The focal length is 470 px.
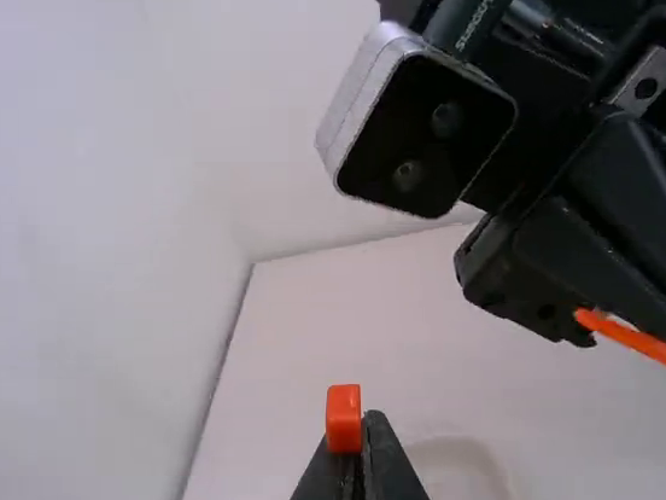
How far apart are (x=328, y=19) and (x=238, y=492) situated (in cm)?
71.8

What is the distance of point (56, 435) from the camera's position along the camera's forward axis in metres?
0.457

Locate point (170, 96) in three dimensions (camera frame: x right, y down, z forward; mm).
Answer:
(-290, -276, 868)

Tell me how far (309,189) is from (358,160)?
2.756 ft

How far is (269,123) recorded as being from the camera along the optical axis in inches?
34.82

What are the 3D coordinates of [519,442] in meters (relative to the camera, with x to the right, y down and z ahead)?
(0.218, 0.225, 0.531)

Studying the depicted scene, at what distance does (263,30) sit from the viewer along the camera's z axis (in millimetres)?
800

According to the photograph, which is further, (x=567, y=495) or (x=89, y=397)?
(x=89, y=397)

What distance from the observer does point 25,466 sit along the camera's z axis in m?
0.418

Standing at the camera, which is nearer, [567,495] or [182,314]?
[567,495]

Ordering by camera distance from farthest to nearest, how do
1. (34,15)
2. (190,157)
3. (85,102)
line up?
(190,157), (85,102), (34,15)

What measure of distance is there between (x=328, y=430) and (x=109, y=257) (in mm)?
596

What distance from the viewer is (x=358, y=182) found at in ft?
0.414

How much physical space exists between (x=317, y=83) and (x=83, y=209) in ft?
1.479

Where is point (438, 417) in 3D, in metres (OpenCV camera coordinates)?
(0.135, 0.214, 0.590)

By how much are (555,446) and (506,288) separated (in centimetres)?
46.6

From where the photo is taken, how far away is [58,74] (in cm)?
59.1

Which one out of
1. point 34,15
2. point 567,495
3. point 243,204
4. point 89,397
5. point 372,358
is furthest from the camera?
point 243,204

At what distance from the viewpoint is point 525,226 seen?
134 millimetres

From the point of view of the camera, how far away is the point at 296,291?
91.7 cm

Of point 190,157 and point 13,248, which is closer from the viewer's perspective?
point 13,248

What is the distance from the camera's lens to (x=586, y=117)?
0.131m
